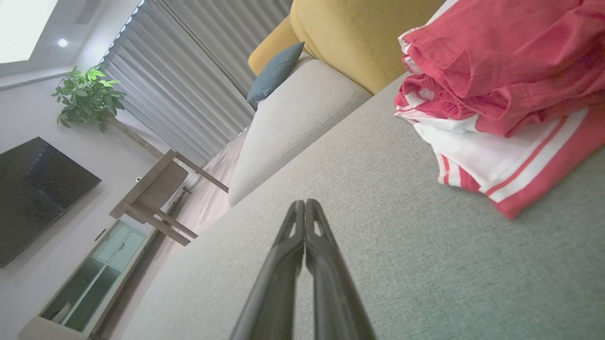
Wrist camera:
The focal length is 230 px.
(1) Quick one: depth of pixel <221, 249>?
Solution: Along the camera's viewing axis, pixel <221, 249> is 0.406 m out.
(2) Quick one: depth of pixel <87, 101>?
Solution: Along the camera's viewing axis, pixel <87, 101> is 2.716 m out.
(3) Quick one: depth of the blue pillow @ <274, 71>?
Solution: Along the camera's viewing axis, the blue pillow @ <274, 71> is 1.644 m out.
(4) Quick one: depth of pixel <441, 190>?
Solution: Along the camera's viewing axis, pixel <441, 190> is 0.196 m out.
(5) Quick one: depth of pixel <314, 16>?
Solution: Along the camera's viewing axis, pixel <314, 16> is 0.744 m out.
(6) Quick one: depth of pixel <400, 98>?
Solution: Along the camera's viewing axis, pixel <400, 98> is 0.295 m out.
